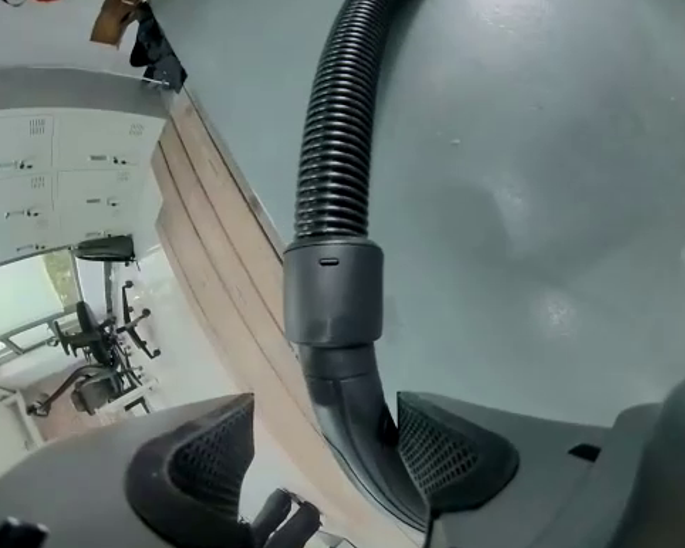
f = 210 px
depth reading for the grey cuff at pixel x=333, y=293: 6.6cm
the surface at x=171, y=372 / the grey cuff at pixel x=333, y=293 distance: 202.9cm
nearer the camera, the surface at x=219, y=124 or the surface at x=404, y=149: the surface at x=404, y=149
depth to the surface at x=361, y=217: 7.7cm
the surface at x=142, y=246 camera range: 105.6cm
the surface at x=171, y=372 vs the surface at x=174, y=347 farther: the surface at x=171, y=372
camera depth of the surface at x=365, y=443: 6.5cm
